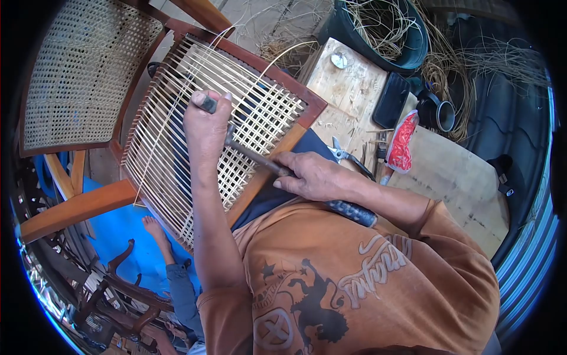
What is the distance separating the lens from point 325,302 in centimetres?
17.2

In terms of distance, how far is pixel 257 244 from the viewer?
0.315 m

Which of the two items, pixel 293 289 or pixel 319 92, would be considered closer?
pixel 293 289

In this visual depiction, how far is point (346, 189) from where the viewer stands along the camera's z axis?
0.238 m

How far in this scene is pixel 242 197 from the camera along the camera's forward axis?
1.176 ft

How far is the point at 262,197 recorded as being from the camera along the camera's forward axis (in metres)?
0.388

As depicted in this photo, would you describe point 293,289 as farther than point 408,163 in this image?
No

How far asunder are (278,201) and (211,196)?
160 millimetres

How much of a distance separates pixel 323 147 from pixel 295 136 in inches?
3.50

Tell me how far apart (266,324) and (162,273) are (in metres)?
1.226

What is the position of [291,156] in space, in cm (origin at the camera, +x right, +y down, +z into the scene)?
(0.5, -2.3, 26.4)

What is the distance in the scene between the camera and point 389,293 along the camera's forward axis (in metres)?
0.149

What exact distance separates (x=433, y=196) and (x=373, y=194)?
0.275m

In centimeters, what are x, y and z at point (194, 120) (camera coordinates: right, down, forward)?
(-12.7, -7.0, 21.8)

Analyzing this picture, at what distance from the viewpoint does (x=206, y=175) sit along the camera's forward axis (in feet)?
0.763

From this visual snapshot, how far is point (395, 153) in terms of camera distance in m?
0.439

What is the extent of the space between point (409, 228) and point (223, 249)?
31.4 centimetres

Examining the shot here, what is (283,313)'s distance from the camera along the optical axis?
0.595ft

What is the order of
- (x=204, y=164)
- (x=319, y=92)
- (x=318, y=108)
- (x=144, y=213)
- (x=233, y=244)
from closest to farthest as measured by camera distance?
1. (x=204, y=164)
2. (x=233, y=244)
3. (x=318, y=108)
4. (x=319, y=92)
5. (x=144, y=213)

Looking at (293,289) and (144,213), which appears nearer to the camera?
(293,289)

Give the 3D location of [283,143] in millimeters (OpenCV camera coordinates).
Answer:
(-7, -53, 330)

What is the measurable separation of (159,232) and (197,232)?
0.801 m

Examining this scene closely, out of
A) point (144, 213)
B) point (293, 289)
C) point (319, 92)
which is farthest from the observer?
point (144, 213)
